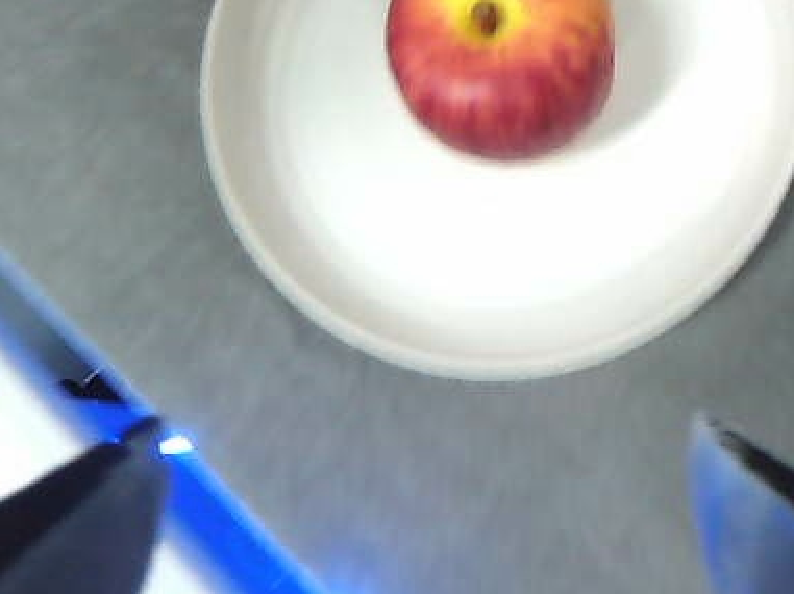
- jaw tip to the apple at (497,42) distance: 0.162 metres
